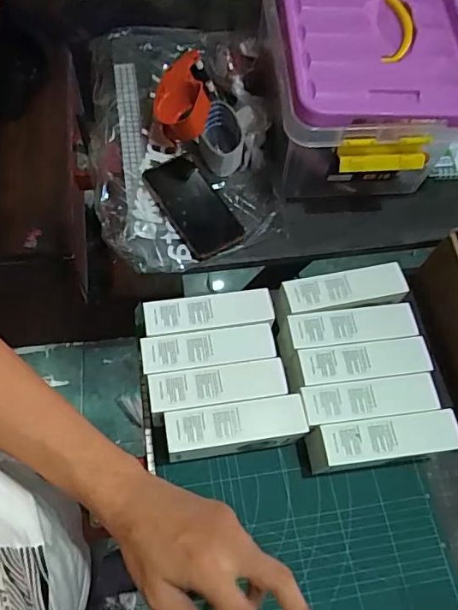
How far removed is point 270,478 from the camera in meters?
0.547

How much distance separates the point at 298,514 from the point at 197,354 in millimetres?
206

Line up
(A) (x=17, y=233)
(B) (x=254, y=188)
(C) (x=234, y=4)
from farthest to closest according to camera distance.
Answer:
1. (C) (x=234, y=4)
2. (A) (x=17, y=233)
3. (B) (x=254, y=188)

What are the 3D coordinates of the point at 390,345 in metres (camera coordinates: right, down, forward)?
(0.179, 0.045, 0.553)

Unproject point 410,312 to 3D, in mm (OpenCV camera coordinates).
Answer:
(207, 9, 572)

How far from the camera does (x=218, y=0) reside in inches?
49.91

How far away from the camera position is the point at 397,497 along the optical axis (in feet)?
1.810

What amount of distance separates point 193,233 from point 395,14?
15.24 inches

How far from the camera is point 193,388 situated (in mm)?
508

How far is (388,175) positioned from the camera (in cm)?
69.6

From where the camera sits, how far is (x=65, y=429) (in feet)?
1.262

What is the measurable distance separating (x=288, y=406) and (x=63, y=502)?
0.870ft

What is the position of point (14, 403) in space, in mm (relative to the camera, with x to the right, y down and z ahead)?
(-168, 77, 376)

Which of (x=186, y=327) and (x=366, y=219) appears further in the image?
(x=366, y=219)

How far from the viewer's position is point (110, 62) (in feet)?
2.766

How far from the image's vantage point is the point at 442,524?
1.799 ft

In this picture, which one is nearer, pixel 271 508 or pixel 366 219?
pixel 271 508

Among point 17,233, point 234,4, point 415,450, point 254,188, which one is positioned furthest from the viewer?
point 234,4

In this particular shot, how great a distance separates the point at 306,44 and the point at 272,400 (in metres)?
0.438

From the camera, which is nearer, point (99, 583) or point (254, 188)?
point (254, 188)

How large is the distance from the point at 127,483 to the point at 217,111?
576 millimetres

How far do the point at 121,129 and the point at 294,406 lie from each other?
1.628 ft

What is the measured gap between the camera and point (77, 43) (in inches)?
51.76
